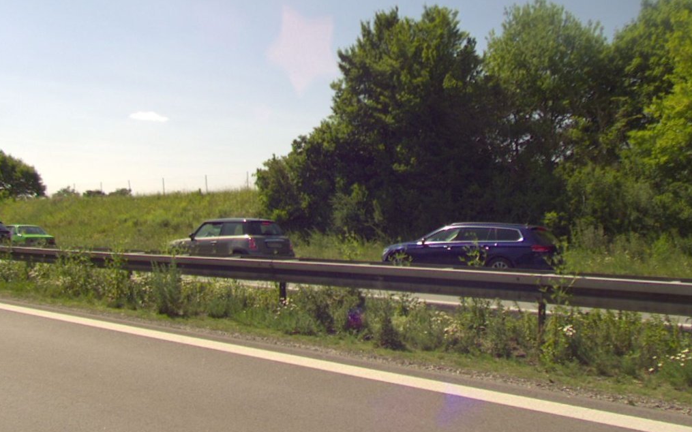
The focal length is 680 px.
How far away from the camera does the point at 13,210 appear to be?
66083mm

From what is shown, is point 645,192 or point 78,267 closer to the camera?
point 78,267

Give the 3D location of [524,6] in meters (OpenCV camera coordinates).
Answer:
(0.63, -0.72, 2.43)

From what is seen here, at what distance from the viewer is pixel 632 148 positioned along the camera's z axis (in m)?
29.6

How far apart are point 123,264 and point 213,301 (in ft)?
7.29

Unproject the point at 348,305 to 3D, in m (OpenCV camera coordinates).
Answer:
(0.02, 1.23, 9.65)

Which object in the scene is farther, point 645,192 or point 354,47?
point 645,192

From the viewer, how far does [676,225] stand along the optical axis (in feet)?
90.2

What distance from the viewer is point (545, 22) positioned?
239 cm

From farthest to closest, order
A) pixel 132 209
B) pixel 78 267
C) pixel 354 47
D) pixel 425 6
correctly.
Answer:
1. pixel 132 209
2. pixel 78 267
3. pixel 354 47
4. pixel 425 6

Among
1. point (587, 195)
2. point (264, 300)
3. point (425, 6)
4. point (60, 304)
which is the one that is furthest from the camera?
point (587, 195)

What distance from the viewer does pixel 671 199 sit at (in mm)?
28007

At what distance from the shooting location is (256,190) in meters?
47.6

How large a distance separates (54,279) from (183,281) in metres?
4.01

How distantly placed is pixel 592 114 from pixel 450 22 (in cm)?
3516

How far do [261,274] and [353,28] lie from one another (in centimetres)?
726

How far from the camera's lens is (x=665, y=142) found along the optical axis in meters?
28.0

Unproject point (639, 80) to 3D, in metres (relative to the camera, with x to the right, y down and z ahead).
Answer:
(14.77, -6.67, 35.43)

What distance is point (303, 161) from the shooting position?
128 feet

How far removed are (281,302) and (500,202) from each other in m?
23.6

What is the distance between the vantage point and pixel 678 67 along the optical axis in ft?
108

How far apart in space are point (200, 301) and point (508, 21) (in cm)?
875
